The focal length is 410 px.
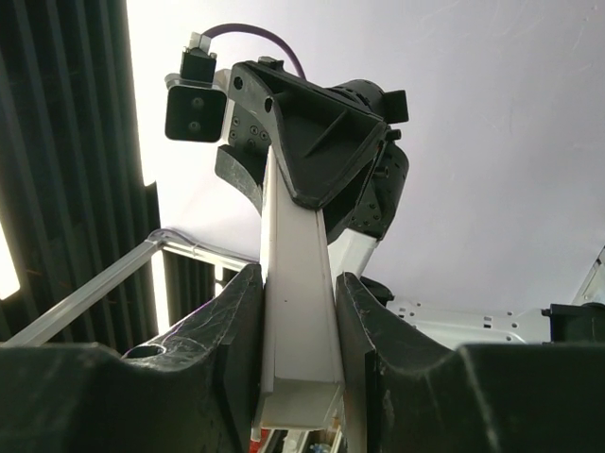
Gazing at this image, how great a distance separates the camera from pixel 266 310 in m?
0.13

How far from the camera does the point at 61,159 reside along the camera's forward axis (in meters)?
2.21

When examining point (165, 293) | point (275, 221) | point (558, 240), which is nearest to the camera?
point (275, 221)

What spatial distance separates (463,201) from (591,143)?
213 millimetres

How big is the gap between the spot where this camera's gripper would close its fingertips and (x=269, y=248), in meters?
0.02

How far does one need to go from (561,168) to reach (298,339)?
2.285ft

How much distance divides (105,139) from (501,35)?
7.619ft

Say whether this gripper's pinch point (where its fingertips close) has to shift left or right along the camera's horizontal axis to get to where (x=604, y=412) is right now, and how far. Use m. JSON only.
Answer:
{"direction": "right", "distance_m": 0.023}

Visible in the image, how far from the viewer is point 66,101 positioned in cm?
188.4

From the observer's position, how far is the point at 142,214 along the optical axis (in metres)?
2.90

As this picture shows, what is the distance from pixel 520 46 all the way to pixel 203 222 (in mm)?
726

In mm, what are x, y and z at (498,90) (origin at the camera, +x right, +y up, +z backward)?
(310, 216, -638)

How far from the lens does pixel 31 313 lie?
2.38 meters

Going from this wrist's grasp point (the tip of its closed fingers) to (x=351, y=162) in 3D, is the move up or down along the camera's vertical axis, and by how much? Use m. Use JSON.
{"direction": "up", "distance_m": 0.050}

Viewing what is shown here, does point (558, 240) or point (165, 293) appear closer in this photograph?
point (558, 240)

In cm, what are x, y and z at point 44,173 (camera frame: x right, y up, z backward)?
(-133.9, 27.7, -213.1)

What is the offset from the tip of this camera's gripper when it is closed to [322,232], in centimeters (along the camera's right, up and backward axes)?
(0.9, 1.5, -2.4)

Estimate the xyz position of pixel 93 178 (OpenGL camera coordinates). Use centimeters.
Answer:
(-125.0, 28.4, -245.1)

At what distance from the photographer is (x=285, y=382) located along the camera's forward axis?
115mm

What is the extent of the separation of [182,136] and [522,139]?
0.58m

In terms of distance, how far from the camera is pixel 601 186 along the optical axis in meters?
0.65

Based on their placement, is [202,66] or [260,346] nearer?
[260,346]

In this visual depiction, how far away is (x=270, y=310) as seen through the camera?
133 millimetres

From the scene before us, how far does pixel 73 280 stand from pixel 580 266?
9.031 feet

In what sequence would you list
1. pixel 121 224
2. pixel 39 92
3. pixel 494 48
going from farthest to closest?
pixel 121 224 > pixel 39 92 > pixel 494 48

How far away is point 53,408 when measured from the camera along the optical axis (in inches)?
1.22

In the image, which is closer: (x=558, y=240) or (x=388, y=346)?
(x=388, y=346)
